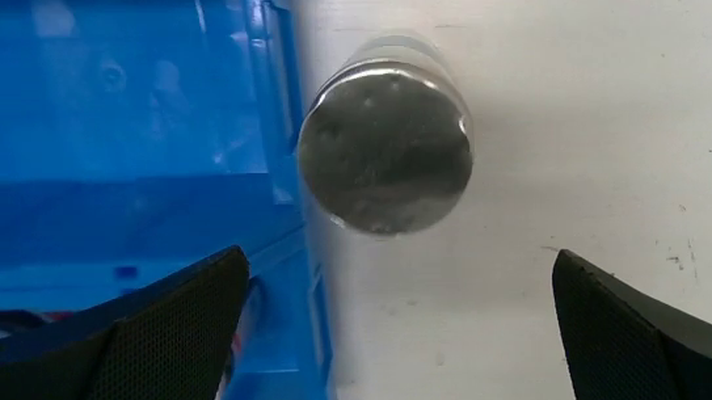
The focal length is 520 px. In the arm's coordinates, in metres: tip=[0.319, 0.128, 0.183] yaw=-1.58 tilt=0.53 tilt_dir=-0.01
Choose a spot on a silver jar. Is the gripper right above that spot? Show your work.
Silver jar: pixel (386, 134)
Where the gripper would land: (400, 233)
Offset right in the image: about -0.004 m
Offset up in the image: about 0.033 m
Image right, in the arm's axes = (cos(yaw), sin(yaw)) = (cos(-1.58), sin(-1.58)) = (-0.009, -1.000)
Image up, in the arm's axes = (-sin(yaw), cos(yaw)) = (1.000, -0.009)
Move = offset right * image right + offset up * image up = -0.004 * (-0.009, -1.000) + 0.033 * (1.000, -0.009) = (0.033, 0.004) m
New position = tip + move = (0.319, 0.128) + (0.033, 0.004) = (0.352, 0.132) m
Length of the move = sqrt(0.033^2 + 0.004^2) = 0.033 m
Lined up (within 0.02 m)? 0.033 >= 0.02, so no
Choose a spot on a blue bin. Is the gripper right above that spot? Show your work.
Blue bin: pixel (152, 109)
Where the gripper would land: (400, 233)
Offset right in the image: about -0.149 m
Offset up in the image: about 0.013 m
Image right, in the arm's axes = (cos(yaw), sin(yaw)) = (cos(-1.58), sin(-1.58)) = (-0.009, -1.000)
Image up, in the arm's axes = (-sin(yaw), cos(yaw)) = (1.000, -0.009)
Move = offset right * image right + offset up * image up = -0.149 * (-0.009, -1.000) + 0.013 * (1.000, -0.009) = (0.014, 0.149) m
New position = tip + move = (0.319, 0.128) + (0.014, 0.149) = (0.333, 0.277) m
Length of the move = sqrt(0.014^2 + 0.149^2) = 0.150 m
Lined up (within 0.02 m)? 0.150 >= 0.02, so no
